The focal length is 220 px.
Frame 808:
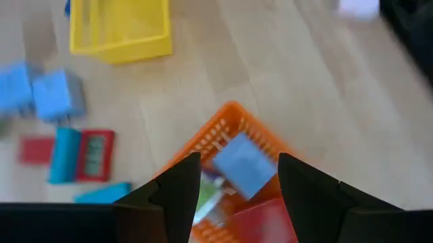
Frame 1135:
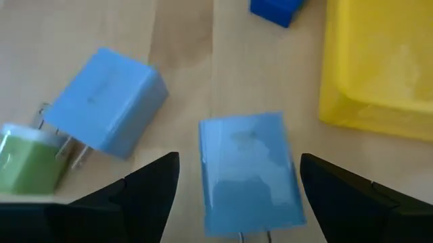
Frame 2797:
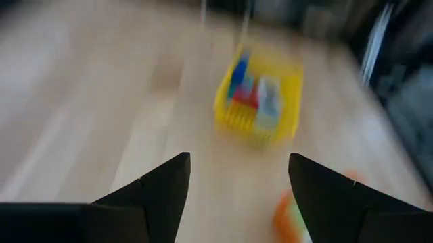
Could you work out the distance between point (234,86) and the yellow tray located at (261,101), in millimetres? 45 mm
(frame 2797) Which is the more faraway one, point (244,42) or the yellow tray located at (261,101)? Point (244,42)
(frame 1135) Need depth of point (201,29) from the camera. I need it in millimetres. 174 mm
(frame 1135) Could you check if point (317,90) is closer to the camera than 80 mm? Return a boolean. False
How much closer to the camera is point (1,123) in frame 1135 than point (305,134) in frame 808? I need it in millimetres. 101 mm
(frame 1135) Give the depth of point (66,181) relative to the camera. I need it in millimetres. 137 mm
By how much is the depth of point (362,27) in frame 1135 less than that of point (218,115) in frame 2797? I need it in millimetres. 150 mm
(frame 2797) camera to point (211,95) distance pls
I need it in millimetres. 335 mm
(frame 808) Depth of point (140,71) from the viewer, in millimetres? 295 mm
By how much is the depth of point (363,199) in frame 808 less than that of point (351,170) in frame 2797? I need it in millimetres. 260 mm
